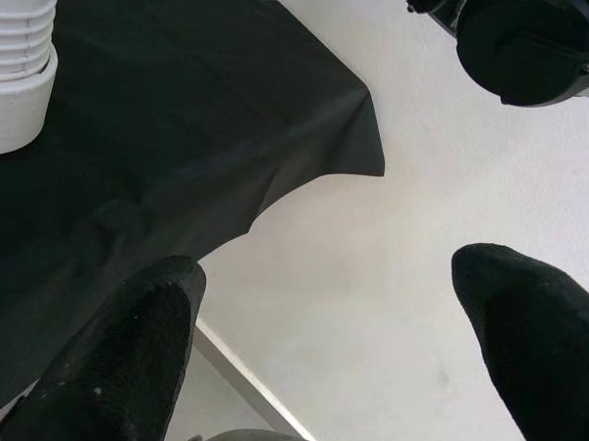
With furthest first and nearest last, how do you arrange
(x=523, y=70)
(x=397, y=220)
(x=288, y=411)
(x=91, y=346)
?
(x=288, y=411), (x=397, y=220), (x=523, y=70), (x=91, y=346)

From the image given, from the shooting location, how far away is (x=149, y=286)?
0.255ft

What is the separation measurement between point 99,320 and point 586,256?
596mm

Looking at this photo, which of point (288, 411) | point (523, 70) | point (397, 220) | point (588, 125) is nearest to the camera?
point (523, 70)

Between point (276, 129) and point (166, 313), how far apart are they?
372mm

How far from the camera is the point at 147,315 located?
0.073 m

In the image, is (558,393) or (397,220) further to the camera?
(397,220)

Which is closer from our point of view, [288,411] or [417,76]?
[417,76]

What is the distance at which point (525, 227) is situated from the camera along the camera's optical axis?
1.709 ft

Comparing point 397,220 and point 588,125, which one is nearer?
point 588,125

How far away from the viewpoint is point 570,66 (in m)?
0.173

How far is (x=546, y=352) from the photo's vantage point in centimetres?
6.8

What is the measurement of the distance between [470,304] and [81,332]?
3.15 inches

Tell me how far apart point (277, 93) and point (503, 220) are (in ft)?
1.119

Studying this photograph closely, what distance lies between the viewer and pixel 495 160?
1.643ft

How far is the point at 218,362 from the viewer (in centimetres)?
99.1

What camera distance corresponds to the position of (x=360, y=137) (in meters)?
0.544

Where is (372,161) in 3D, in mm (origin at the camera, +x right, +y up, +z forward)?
(110, 83, 561)

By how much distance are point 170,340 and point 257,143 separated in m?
0.345

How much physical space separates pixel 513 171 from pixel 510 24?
364 mm

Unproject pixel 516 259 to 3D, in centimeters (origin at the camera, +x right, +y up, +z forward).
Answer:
(4.7, -0.8, 8.4)

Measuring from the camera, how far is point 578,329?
0.215 ft

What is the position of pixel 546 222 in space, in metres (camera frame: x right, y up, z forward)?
(0.324, -0.003, 0.507)
